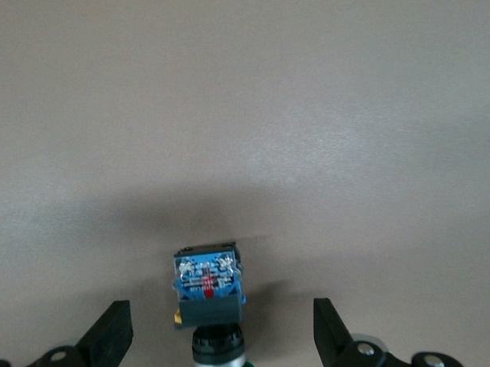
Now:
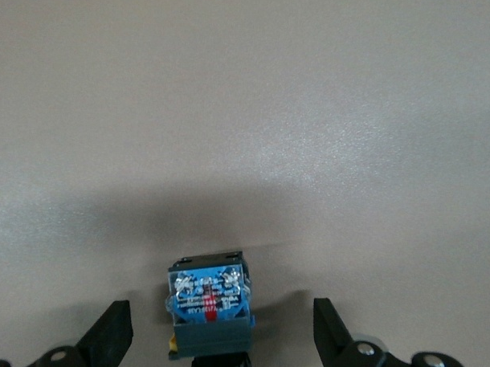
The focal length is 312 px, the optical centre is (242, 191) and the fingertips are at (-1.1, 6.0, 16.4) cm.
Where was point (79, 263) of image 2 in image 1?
[98, 252]
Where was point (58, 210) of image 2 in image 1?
[79, 207]
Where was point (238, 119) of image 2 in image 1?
[232, 130]
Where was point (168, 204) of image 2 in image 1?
[173, 202]
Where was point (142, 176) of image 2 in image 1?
[151, 178]
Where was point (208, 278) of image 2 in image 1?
[206, 262]
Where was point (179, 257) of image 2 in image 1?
[182, 246]
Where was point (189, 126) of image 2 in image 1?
[191, 136]
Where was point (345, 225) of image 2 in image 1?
[322, 219]
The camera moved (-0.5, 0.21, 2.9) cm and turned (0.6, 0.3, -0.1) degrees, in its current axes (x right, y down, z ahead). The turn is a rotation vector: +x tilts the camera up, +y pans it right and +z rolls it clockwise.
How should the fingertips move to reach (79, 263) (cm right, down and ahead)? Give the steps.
In image 1: (98, 252)
Lens distortion: small
With the camera's turn undone = (98, 252) rotated by (-0.6, -0.3, 0.1) degrees = (96, 255)
Parallax in x = 96 - 79 = 17 px
Pixels from centre = 96 - 242 = -146 px
Depth = (focal length * move right - pixels from centre * move ahead) / parallax = (312 * (-0.5) - (-146) * 2.9) / 17 = (-156 - (-423.4)) / 17 = 267.4 / 17 = 15.7 cm
Right of the camera = (x - centre x) * depth / focal length = (79 - 242) * 15.7 / 312 = -8.2 cm
Down from the camera = (y - centre y) * depth / focal length = (263 - 191) * 15.7 / 312 = 3.6 cm
Offset = (right, down, depth) - fingertips = (-8.2, 3.6, 15.7) - (-1.1, 6.0, 16.4) = (-7.1, -2.4, -0.7) cm
Would the fingertips close on that exact spot? no
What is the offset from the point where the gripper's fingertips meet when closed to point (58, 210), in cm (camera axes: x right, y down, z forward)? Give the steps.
In image 1: (79, 207)
Lens distortion: small
With the camera's turn undone = (79, 207) rotated by (-0.6, -0.3, 0.1) degrees = (77, 210)
Parallax in x = 77 - 58 = 19 px
Pixels from centre = 77 - 242 = -165 px
Depth = (focal length * move right - pixels from centre * move ahead) / parallax = (312 * (-0.5) - (-165) * 2.9) / 19 = (-156 - (-478.5)) / 19 = 322.5 / 19 = 17.0 cm
Right of the camera = (x - centre x) * depth / focal length = (58 - 242) * 17.0 / 312 = -10.0 cm
Down from the camera = (y - centre y) * depth / focal length = (210 - 191) * 17.0 / 312 = 1.0 cm
Offset = (right, down, depth) - fingertips = (-10.0, 1.0, 17.0) - (-1.1, 6.0, 16.4) = (-8.9, -5.0, 0.6) cm
Would the fingertips close on that exact spot? no
